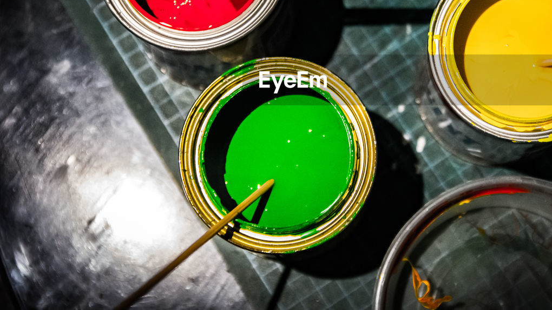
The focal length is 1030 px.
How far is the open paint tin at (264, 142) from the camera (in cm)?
52.8
